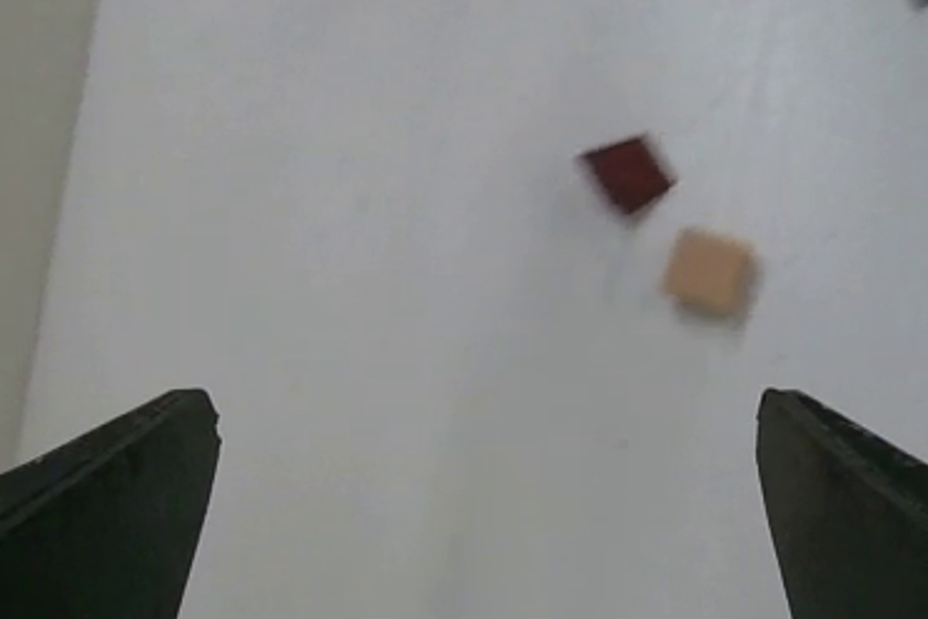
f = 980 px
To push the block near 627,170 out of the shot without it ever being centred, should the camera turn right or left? left
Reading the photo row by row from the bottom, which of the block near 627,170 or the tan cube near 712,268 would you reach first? the tan cube
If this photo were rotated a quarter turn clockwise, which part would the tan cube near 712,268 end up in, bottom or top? bottom
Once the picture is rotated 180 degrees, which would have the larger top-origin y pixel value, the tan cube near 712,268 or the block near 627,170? the block
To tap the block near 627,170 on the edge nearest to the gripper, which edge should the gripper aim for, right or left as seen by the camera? left
